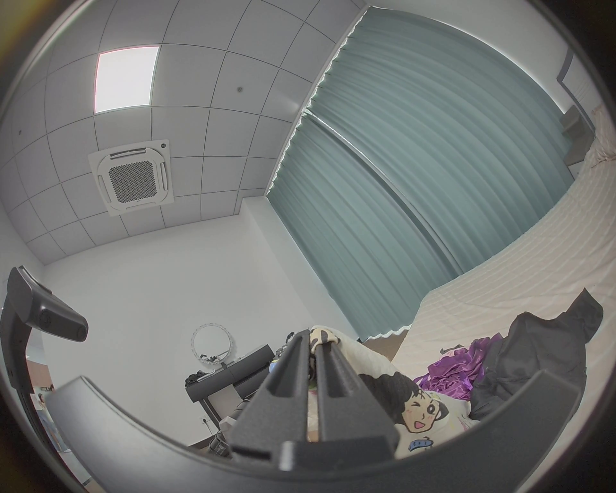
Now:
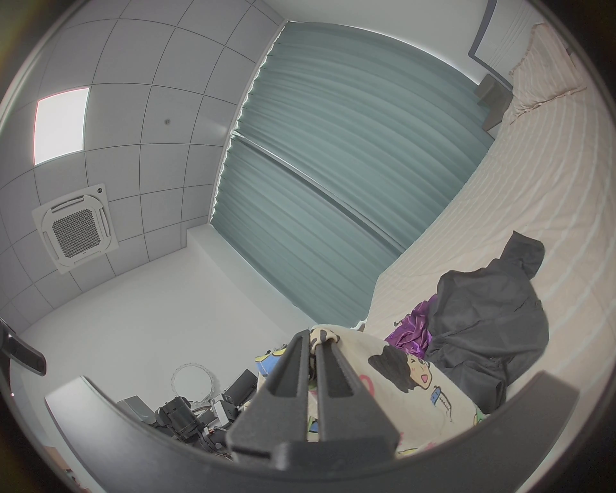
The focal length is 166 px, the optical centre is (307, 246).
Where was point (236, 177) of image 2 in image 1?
[301, 156]
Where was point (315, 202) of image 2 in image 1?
[380, 197]
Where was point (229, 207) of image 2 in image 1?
[288, 184]
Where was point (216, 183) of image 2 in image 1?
[280, 158]
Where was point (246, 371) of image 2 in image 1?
[266, 346]
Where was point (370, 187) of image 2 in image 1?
[442, 195]
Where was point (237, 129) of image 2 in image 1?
[309, 107]
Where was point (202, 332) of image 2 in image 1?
[235, 298]
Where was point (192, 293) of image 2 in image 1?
[235, 259]
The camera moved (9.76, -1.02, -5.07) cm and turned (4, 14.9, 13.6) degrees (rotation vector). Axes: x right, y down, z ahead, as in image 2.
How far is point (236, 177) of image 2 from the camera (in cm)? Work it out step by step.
Match in image 1: (301, 156)
Lens distortion: too large to triangulate
Estimated depth ≈ 212.2 cm
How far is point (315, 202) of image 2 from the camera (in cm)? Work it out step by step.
Match in image 1: (380, 197)
Lens distortion: small
Corrected for the turn = (380, 197) rotated by (-4, -14.9, -13.6) degrees = (321, 203)
Disparity in x = 321 − 315 = 6 px, too small to triangulate
Estimated depth ≈ 173.0 cm
